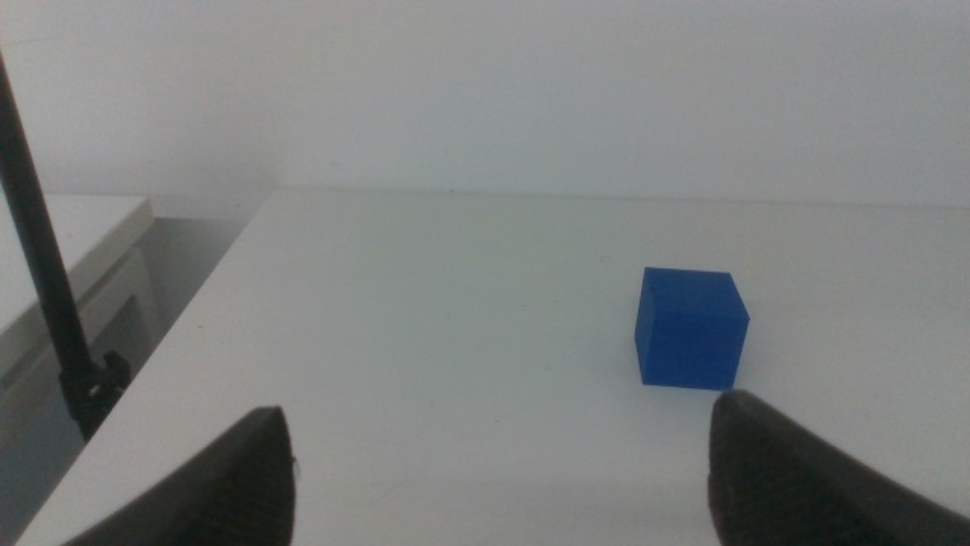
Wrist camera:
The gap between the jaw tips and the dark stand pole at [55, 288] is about 37 cm.
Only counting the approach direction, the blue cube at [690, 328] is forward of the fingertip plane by 23 cm.
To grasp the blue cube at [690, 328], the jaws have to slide right.
